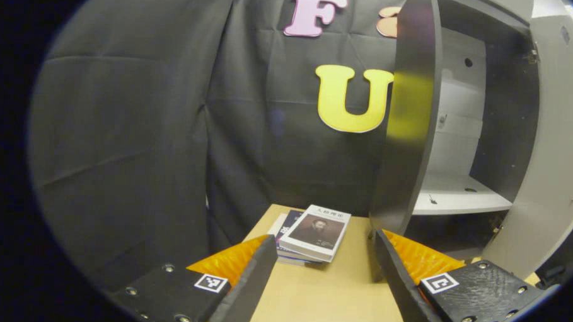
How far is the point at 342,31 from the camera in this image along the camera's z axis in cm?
72.1

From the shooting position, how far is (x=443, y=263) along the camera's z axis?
0.08 metres

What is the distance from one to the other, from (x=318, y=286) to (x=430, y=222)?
0.49 m

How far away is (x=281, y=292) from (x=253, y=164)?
0.65 metres

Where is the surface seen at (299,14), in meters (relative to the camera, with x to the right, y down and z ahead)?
(0.018, -0.806, 0.733)

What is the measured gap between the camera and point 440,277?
2.47 inches

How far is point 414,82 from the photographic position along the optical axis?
37.1 centimetres

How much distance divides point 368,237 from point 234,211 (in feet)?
2.27

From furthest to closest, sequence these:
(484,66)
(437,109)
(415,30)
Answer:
(484,66) → (415,30) → (437,109)

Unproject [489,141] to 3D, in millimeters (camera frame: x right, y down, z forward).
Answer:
(697, -58, 429)

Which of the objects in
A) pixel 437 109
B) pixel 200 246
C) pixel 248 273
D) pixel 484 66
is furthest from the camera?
pixel 200 246

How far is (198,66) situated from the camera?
76.1cm

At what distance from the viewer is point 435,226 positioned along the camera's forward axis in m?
0.56

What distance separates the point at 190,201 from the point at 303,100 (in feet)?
2.43

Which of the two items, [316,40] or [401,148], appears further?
[316,40]

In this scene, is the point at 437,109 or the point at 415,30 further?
the point at 415,30

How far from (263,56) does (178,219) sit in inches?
36.65

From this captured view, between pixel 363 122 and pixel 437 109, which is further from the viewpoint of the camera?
pixel 363 122

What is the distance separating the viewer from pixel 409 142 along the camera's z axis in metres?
0.40

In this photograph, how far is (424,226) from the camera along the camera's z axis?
57.0 centimetres

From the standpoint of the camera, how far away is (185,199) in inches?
32.87

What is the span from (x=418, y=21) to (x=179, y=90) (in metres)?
0.89

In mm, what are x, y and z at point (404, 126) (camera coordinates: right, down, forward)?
(300, -97, 444)
